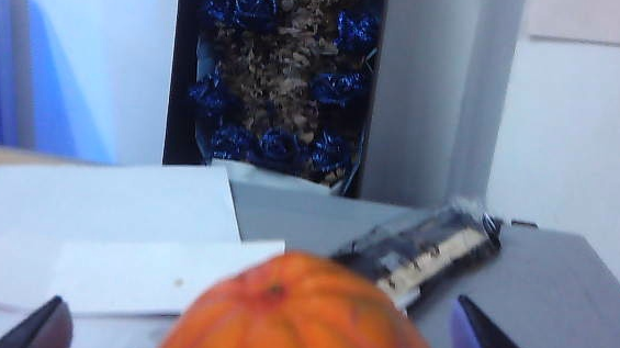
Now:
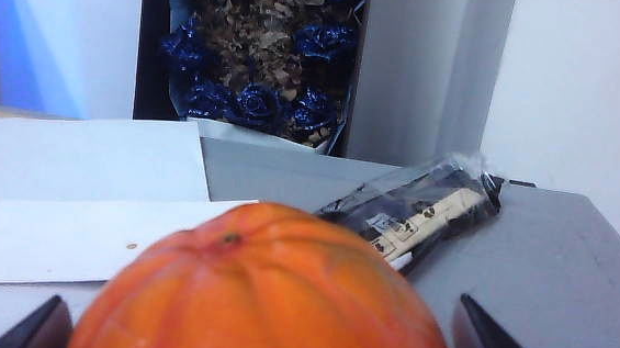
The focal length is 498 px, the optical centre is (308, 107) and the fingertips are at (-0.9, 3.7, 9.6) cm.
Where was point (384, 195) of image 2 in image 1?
[395, 237]
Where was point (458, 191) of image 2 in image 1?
[461, 232]
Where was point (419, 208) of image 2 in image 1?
[426, 248]
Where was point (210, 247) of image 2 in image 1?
[260, 297]
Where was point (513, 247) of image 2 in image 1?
[513, 284]
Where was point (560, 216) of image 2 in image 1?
[557, 255]
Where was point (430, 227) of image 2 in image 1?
[436, 266]
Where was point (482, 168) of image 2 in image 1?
[483, 211]
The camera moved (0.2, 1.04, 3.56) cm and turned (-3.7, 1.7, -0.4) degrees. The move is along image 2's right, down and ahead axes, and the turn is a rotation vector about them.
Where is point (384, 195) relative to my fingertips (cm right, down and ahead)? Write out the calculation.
In image 1: (395, 237)
Lens distortion: small
With the camera's turn undone = (395, 237) rotated by (3.7, -1.7, 0.4) degrees = (378, 203)
Shift in y = 203 - 195 = 8 px, too small to triangulate
Estimated depth ~ 25.5 cm
Right of the camera = (x - centre x) * depth / focal length = (384 - 308) * 25.5 / 498 = 3.9 cm
Down from the camera = (y - centre y) * depth / focal length = (195 - 107) * 25.5 / 498 = 4.5 cm
Offset = (right, down, depth) - fingertips = (3.9, 4.5, 25.5) - (-0.9, 3.7, 9.6) = (4.8, 0.8, 15.9) cm
Between the fingers? no
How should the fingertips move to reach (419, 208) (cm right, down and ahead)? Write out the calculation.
In image 1: (426, 248)
Lens distortion: small
With the camera's turn undone = (426, 248) rotated by (3.7, -1.7, 0.4) degrees = (408, 214)
Shift in x = 408 - 419 = -11 px
Pixels from centre = 408 - 308 = 100 px
Depth = (focal length * move right - pixels from centre * move ahead) / shift = (498 * 0.2 - 100 * 3.56) / (-11) = (99.6 - 356) / (-11) = -256.4 / (-11) = 23.3 cm
Right of the camera = (x - centre x) * depth / focal length = (419 - 308) * 23.3 / 498 = 5.2 cm
Down from the camera = (y - centre y) * depth / focal length = (208 - 107) * 23.3 / 498 = 4.7 cm
Offset = (right, down, depth) - fingertips = (5.2, 4.7, 23.3) - (-0.9, 3.7, 9.6) = (6.1, 1.0, 13.7) cm
Between the fingers? no
